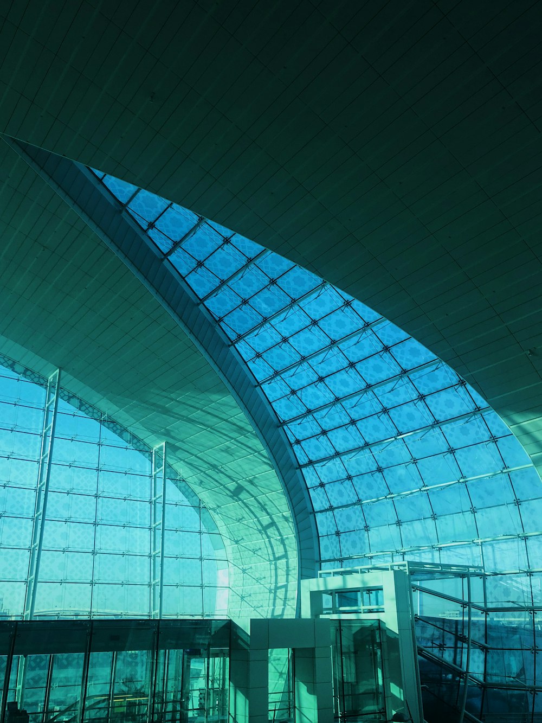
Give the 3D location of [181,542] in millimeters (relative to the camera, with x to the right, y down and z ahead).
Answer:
(-5647, 11396, 37875)

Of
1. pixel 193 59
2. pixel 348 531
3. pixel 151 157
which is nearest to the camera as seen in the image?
pixel 193 59

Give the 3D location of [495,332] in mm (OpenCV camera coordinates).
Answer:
(6984, -893, 18703)

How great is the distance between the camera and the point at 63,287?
87.1 feet

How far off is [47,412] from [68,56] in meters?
24.0

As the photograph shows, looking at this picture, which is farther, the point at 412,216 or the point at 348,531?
the point at 348,531

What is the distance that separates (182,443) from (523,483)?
19182 millimetres

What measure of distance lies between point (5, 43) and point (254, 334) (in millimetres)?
18122

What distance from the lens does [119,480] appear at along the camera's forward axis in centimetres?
3606

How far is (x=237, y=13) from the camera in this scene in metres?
12.4

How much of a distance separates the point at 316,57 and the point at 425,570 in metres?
19.2

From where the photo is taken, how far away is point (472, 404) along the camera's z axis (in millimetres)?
27859

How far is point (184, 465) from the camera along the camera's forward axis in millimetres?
38312

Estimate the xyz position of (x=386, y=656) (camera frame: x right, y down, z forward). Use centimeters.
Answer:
(418, 1068, 2183)

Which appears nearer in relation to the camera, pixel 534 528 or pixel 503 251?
pixel 503 251

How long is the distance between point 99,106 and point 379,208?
25.0 ft

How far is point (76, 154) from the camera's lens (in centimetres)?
1620

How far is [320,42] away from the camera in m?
12.8

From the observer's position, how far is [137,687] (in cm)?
1744

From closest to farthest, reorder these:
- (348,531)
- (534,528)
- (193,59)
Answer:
(193,59)
(534,528)
(348,531)

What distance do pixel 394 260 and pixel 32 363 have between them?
23541 millimetres

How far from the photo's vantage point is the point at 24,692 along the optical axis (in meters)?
15.6

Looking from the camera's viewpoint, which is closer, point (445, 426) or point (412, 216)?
point (412, 216)
